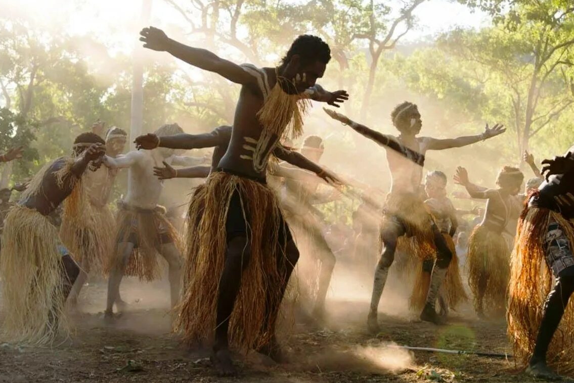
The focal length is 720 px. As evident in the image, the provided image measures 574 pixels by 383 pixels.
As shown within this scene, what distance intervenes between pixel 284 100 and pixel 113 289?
3.24 metres

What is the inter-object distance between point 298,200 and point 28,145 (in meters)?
10.3

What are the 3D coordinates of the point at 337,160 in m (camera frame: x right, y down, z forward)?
(1.78, -1.08, 25.24)

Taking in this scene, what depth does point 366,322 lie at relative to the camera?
6586 millimetres

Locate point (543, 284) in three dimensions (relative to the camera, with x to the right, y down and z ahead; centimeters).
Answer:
(162, 59, 452)

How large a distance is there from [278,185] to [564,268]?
3.00 metres

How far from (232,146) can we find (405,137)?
2484 millimetres

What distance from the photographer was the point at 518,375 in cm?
416

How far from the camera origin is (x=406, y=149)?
6.33 metres

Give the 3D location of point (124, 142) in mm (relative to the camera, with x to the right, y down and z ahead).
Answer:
(-1651, -500, 7288)

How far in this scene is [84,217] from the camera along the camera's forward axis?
642cm

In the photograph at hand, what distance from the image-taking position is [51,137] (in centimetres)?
2568

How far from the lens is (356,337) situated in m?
5.76

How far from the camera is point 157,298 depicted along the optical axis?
8387 millimetres

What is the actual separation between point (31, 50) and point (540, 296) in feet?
80.5

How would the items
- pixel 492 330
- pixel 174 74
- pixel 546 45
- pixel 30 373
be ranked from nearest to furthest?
pixel 30 373 → pixel 492 330 → pixel 546 45 → pixel 174 74

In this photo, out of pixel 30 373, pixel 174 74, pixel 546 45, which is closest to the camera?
pixel 30 373

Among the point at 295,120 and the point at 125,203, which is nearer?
the point at 295,120

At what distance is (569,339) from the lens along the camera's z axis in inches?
171

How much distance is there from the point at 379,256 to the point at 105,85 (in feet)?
67.3

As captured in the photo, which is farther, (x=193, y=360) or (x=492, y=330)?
(x=492, y=330)

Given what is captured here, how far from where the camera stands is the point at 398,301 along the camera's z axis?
825 centimetres

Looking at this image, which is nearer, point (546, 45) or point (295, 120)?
point (295, 120)
